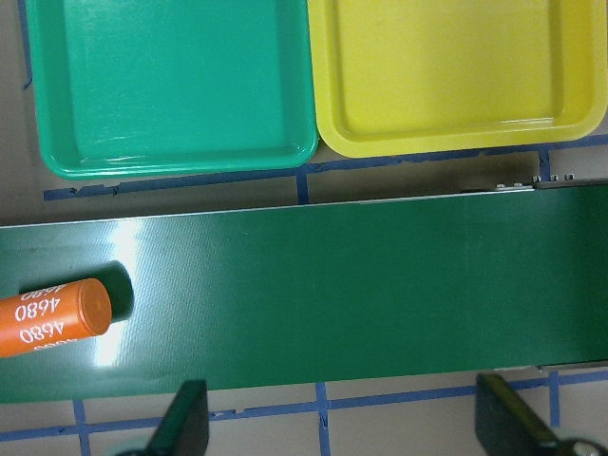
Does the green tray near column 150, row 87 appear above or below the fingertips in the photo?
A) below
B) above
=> B
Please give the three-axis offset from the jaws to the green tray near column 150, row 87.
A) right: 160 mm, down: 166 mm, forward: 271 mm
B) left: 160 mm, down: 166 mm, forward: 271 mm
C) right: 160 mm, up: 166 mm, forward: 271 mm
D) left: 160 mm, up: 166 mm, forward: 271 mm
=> D
